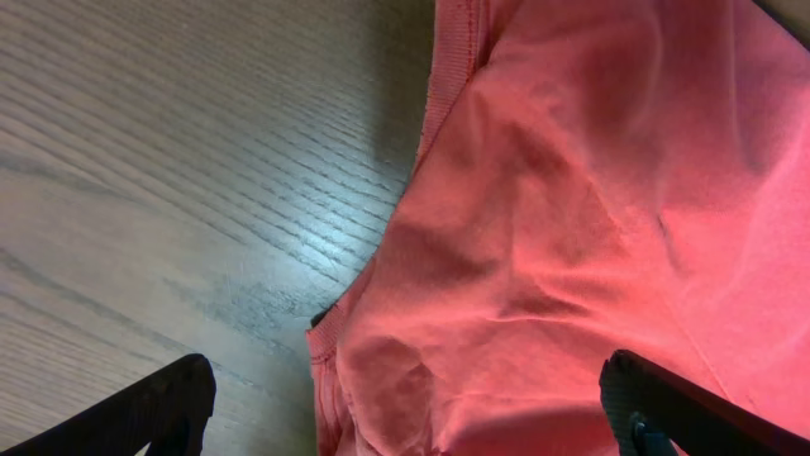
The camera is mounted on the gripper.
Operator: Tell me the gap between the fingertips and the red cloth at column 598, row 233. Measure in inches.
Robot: 4.2 inches
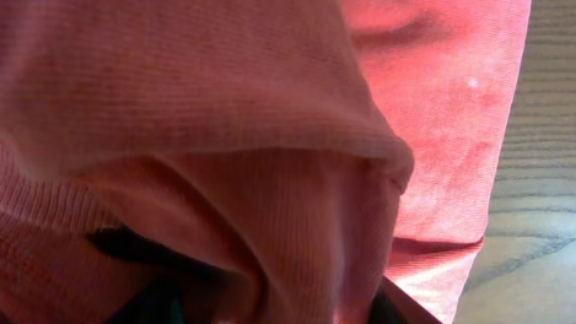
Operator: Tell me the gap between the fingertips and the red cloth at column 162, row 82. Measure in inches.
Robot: 2.2 inches
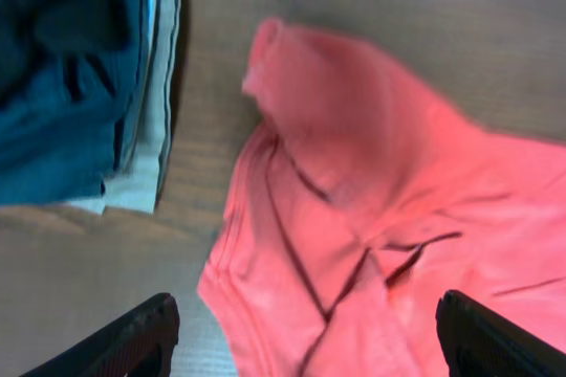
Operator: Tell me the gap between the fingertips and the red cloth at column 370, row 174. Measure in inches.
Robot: 6.1 inches
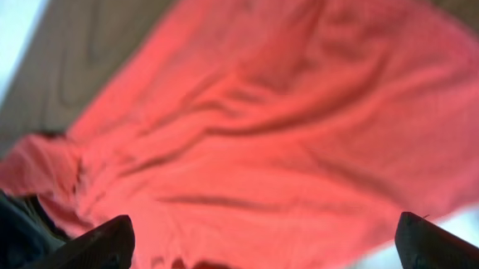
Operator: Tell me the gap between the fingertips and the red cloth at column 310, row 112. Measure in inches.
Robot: 8.3 inches
